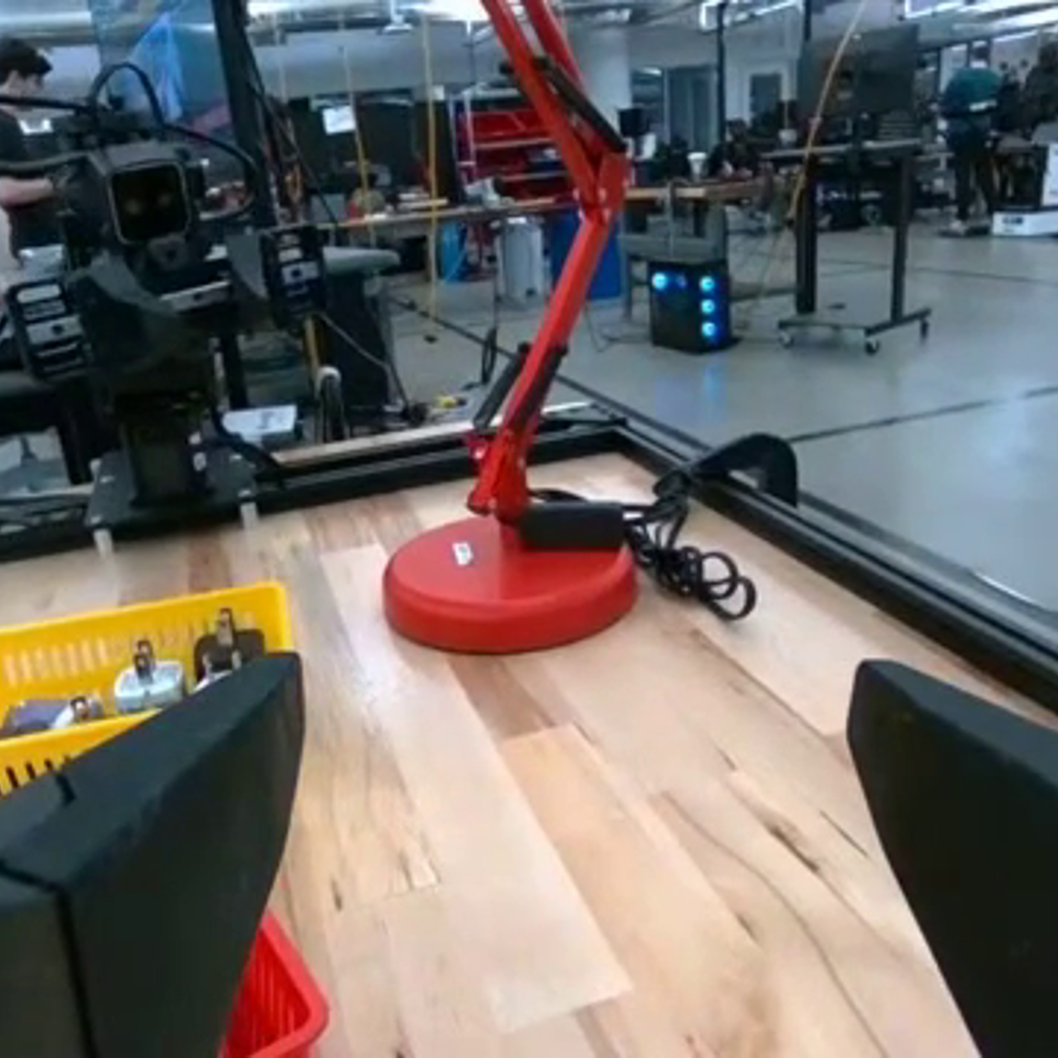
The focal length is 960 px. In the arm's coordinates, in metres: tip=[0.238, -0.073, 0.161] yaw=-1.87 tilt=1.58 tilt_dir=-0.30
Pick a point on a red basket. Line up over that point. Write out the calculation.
Red basket: at (277, 1018)
Spot straight below the gripper: below the image
Error right in the image ≈ -0.078 m
Error up in the image ≈ 0.089 m
Image right, in the arm's axes = (cos(yaw), sin(yaw)) = (cos(-1.87), sin(-1.87)) = (-0.295, -0.956)
Image up, in the arm's axes = (-sin(yaw), cos(yaw)) = (0.956, -0.295)
Move = error right * image right + error up * image up = -0.078 * (-0.295, -0.956) + 0.089 * (0.956, -0.295) = (0.108, 0.048) m
Target = tip + move = (0.238, -0.073) + (0.108, 0.048) = (0.346, -0.025) m
Length of the move = sqrt(0.108^2 + 0.048^2) = 0.118 m
Lined up to begin with (within 0.02 m)? 0.118 >= 0.02, so no
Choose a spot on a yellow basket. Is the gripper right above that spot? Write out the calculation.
Yellow basket: at (57, 659)
Spot straight below the gripper: below the image
Error right in the image ≈ -0.233 m
Error up in the image ≈ 0.311 m
Image right, in the arm's axes = (cos(yaw), sin(yaw)) = (cos(-1.87), sin(-1.87)) = (-0.295, -0.956)
Image up, in the arm's axes = (-sin(yaw), cos(yaw)) = (0.956, -0.295)
Move = error right * image right + error up * image up = -0.233 * (-0.295, -0.956) + 0.311 * (0.956, -0.295) = (0.366, 0.131) m
Target = tip + move = (0.238, -0.073) + (0.366, 0.131) = (0.604, 0.058) m
Length of the move = sqrt(0.366^2 + 0.131^2) = 0.389 m
Lined up (within 0.02 m)? 0.389 >= 0.02, so no
